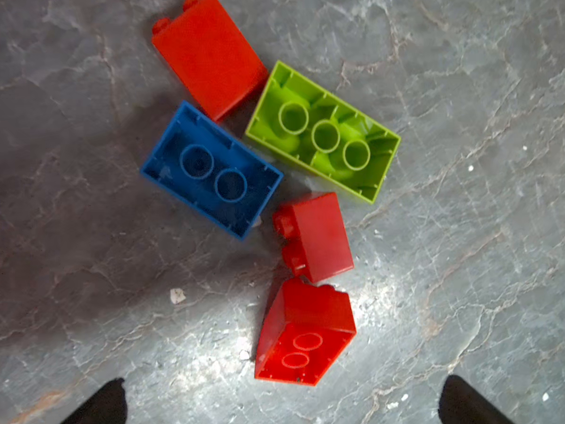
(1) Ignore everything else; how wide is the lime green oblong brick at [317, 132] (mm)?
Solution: 32
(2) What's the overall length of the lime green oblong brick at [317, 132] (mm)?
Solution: 64
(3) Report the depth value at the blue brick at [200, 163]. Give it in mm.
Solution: 133
